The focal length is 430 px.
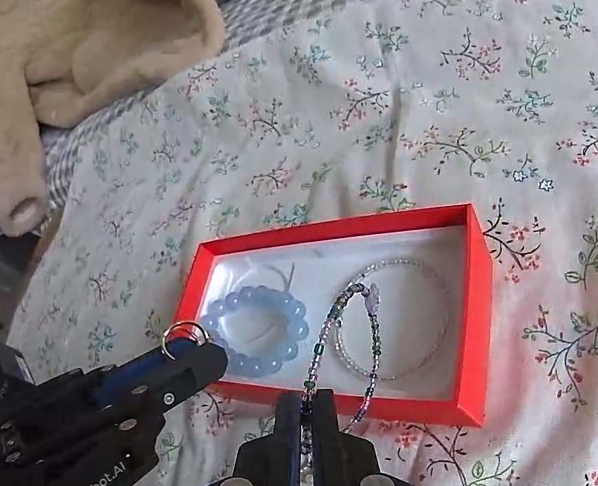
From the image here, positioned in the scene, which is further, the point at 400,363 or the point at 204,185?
the point at 204,185

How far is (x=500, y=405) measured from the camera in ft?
0.585

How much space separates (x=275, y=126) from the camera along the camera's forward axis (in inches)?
16.98

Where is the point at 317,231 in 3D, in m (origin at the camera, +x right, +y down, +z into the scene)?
(0.010, -0.006, 0.235)

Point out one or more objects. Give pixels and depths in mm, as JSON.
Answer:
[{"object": "red box", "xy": [476, 313], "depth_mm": 170}]

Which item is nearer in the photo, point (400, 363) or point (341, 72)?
point (400, 363)

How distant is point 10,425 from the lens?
0.150 metres

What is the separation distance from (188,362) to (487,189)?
0.657ft

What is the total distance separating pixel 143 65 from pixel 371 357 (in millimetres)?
537

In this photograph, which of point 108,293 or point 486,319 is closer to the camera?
point 486,319

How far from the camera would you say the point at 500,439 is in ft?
0.548

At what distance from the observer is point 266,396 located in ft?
0.726

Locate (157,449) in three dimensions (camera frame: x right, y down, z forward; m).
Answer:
(-0.105, 0.148, 0.272)

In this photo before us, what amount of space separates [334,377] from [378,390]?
2.5 centimetres

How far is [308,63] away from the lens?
1.328ft

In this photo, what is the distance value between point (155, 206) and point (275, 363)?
29.9 cm

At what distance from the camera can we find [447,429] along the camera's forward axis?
0.611 feet

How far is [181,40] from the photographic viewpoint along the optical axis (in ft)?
1.707
